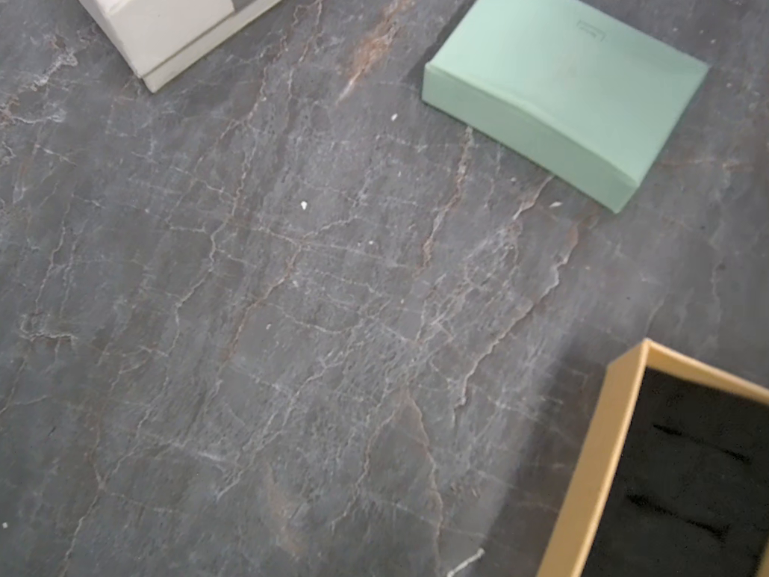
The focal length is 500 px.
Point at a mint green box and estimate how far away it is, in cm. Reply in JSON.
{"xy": [543, 71], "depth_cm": 17.1}
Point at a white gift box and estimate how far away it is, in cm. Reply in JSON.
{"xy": [164, 3], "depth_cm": 17.3}
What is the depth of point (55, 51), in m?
0.206
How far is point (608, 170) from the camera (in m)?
0.162
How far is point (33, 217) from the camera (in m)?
0.187
